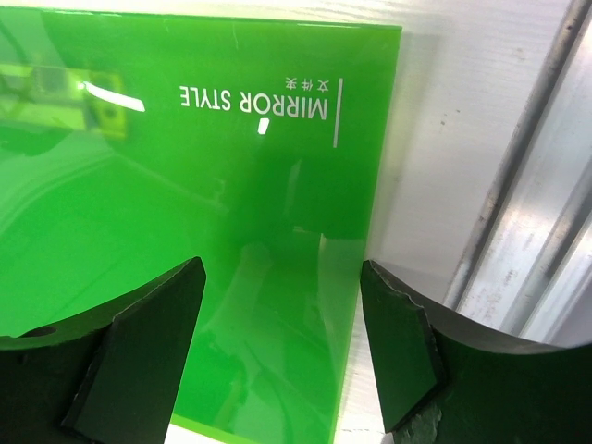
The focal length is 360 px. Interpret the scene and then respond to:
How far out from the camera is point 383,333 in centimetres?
11.2

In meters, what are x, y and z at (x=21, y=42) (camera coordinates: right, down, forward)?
(-0.109, -0.074, 0.143)

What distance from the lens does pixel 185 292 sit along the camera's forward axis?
126 millimetres

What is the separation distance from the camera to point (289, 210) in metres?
0.146

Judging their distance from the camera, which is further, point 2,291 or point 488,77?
point 2,291

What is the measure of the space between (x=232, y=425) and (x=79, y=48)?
219 mm

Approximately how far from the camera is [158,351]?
102 millimetres

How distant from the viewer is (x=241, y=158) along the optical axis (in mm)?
140

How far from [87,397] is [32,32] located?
0.145 m

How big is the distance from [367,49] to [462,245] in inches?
3.08

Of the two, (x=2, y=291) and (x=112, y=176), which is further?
(x=2, y=291)

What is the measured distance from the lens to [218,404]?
0.222m

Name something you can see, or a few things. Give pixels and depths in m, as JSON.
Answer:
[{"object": "metal rail", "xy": [527, 185], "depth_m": 0.123}, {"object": "file", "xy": [186, 185], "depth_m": 0.153}]

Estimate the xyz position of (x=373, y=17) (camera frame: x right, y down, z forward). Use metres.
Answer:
(0.024, -0.065, 0.111)

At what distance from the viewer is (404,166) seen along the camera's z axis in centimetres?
12.9

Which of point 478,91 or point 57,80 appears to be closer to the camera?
point 478,91

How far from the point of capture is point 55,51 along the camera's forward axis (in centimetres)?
14.0
